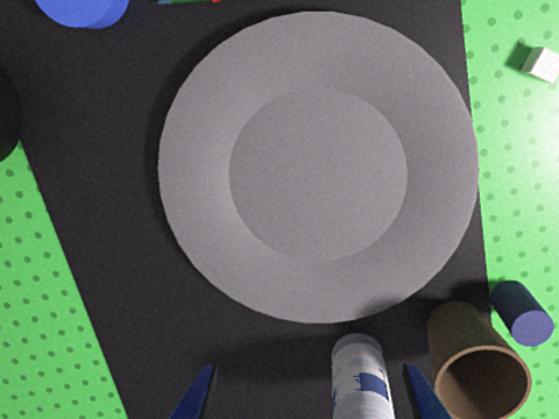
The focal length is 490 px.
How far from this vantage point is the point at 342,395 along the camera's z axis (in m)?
0.350

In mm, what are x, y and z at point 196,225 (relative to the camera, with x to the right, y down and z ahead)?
(-64, 12, 383)

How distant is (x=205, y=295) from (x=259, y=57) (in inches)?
7.85

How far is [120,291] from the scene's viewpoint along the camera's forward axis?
42.2 cm

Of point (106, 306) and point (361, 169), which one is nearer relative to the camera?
point (361, 169)

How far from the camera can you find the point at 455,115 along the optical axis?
1.104 feet

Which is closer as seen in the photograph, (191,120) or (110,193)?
(191,120)

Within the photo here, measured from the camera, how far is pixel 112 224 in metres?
0.403

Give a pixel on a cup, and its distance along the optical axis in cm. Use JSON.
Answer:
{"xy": [475, 373], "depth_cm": 37.8}

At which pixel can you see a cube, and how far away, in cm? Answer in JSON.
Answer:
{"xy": [543, 64], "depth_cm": 31.8}

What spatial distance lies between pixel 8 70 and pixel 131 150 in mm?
103

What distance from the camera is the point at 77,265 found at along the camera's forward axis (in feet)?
1.370

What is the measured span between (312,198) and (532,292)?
0.200 metres

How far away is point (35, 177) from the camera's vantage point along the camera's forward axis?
0.396m

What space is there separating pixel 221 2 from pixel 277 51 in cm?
5.2

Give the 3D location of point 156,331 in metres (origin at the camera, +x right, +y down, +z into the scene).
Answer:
(-0.107, 0.106, 0.431)

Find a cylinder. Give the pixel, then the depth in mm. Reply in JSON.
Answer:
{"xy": [522, 313], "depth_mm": 344}

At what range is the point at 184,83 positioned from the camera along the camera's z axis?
1.136 feet

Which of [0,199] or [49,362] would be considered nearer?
[0,199]

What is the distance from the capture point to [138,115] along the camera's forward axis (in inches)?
14.66

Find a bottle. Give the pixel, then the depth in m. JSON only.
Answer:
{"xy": [360, 380], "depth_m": 0.356}

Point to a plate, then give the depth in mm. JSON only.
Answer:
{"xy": [318, 167], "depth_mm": 368}
